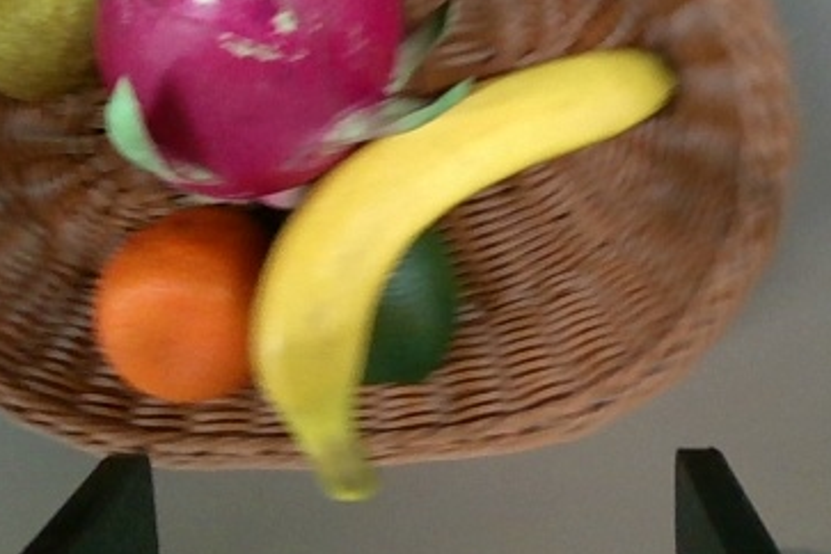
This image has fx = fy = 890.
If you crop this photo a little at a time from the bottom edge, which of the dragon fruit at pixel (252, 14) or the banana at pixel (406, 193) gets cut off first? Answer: the banana
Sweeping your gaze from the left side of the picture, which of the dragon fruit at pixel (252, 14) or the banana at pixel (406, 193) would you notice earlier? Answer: the dragon fruit
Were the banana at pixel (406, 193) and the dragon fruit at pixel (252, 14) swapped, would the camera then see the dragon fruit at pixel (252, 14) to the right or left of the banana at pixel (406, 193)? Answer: right
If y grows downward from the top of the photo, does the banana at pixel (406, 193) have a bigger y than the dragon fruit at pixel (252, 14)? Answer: yes
